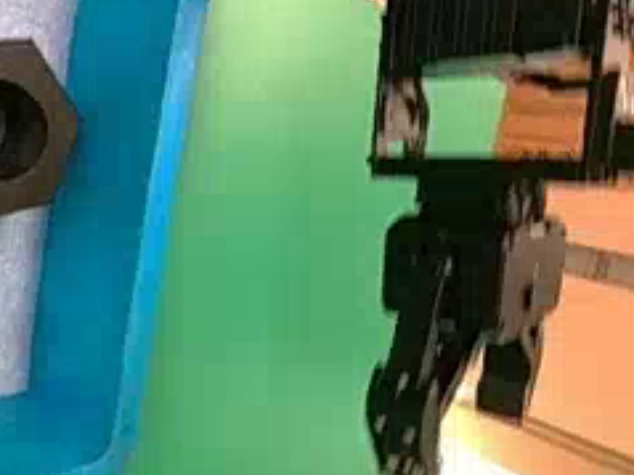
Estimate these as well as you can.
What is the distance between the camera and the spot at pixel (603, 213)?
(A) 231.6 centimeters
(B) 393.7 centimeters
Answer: A
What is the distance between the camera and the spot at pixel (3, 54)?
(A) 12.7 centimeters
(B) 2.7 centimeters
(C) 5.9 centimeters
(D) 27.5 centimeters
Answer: D
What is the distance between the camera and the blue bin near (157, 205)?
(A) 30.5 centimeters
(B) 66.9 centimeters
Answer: A
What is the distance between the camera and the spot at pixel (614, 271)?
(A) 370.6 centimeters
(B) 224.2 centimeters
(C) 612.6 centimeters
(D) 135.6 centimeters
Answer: B
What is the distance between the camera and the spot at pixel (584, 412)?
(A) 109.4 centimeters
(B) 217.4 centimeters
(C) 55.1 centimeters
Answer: B
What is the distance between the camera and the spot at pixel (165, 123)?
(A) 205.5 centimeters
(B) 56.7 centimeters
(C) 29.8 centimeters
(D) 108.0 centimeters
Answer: C
